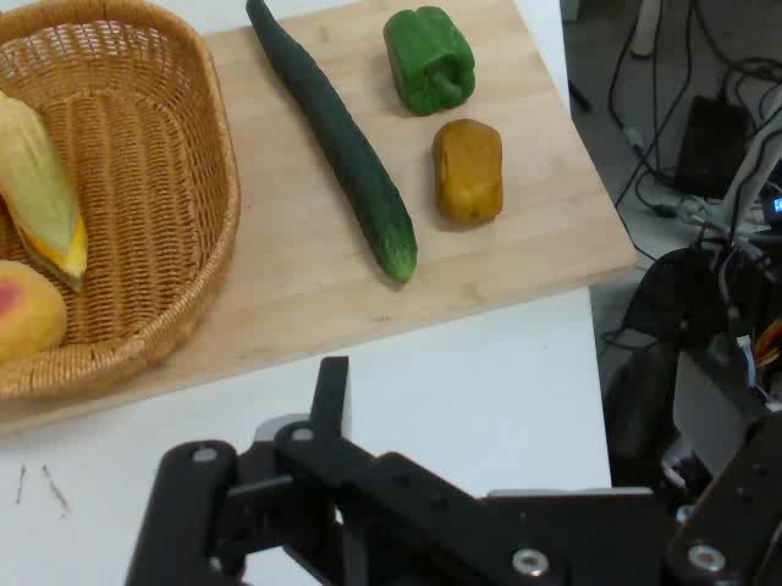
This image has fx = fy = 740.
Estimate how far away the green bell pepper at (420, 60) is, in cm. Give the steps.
Actual span: about 6.8 cm
Endpoints: (392, 68), (469, 49)
Apparent span = sqrt((469 - 392)^2 + (68 - 49)^2) = 79 px
Distance = focal length * actual span / apparent span = 740 * 6.8 / 79 = 63.7 cm
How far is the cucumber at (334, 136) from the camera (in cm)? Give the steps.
Actual span: about 3.4 cm
Endpoints: (321, 144), (356, 125)
Apparent span = sqrt((356 - 321)^2 + (144 - 125)^2) = 40 px
Distance = focal length * actual span / apparent span = 740 * 3.4 / 40 = 62.9 cm
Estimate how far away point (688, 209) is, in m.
1.281
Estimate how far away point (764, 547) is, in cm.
9.7
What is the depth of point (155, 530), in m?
0.108
